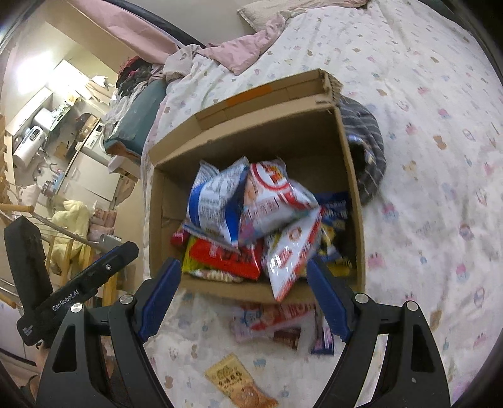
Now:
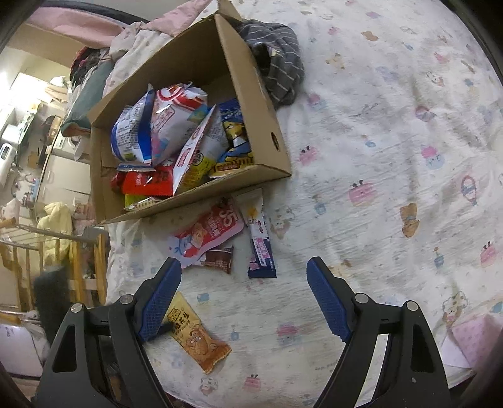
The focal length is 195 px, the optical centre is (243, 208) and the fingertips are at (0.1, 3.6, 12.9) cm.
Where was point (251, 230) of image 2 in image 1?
[322, 320]
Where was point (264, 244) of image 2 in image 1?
[329, 331]
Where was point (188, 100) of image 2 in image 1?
[297, 202]
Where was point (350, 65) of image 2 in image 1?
[422, 177]
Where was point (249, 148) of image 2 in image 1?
[338, 257]
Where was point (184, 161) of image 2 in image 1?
[286, 264]
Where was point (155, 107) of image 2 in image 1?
[249, 187]
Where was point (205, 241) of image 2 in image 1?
[275, 321]
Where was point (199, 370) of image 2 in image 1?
out of view
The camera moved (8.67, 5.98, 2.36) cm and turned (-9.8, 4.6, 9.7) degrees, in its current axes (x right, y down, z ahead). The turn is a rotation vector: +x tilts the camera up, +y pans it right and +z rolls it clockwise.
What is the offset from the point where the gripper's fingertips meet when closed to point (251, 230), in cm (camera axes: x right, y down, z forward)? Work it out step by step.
Match in image 1: (322, 320)
Lens distortion: too large to triangulate
Depth by eye ≈ 20.0 cm
Right of the camera = (x − centre x) × depth ÷ focal length = (251 − 243) × 20.0 ÷ 195 = 0.8 cm
Down from the camera = (y − centre y) × depth ÷ focal length = (230 − 208) × 20.0 ÷ 195 = 2.3 cm
From the fingertips = (right, down, depth) − fingertips = (0.8, 2.3, 20.0) − (0.1, 3.6, 12.9) = (0.7, -1.3, 7.1) cm
Is that point where the fingertips would close? no
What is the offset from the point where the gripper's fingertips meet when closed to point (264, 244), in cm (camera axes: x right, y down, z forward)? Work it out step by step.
Match in image 1: (329, 331)
Lens distortion: too large to triangulate
Depth by eye ≈ 19.1 cm
Right of the camera = (x − centre x) × depth ÷ focal length = (264 − 243) × 19.1 ÷ 195 = 2.1 cm
Down from the camera = (y − centre y) × depth ÷ focal length = (244 − 208) × 19.1 ÷ 195 = 3.5 cm
From the fingertips = (right, down, depth) − fingertips = (2.1, 3.5, 19.1) − (0.1, 3.6, 12.9) = (2.0, -0.1, 6.2) cm
Is that point where the fingertips would close? no
